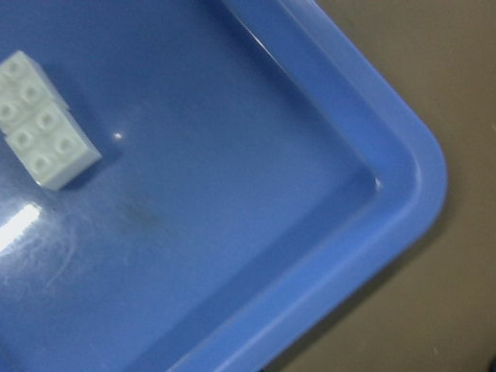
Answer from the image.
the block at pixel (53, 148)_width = 3.4cm
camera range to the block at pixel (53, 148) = 22.5cm
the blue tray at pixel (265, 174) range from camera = 24.0cm
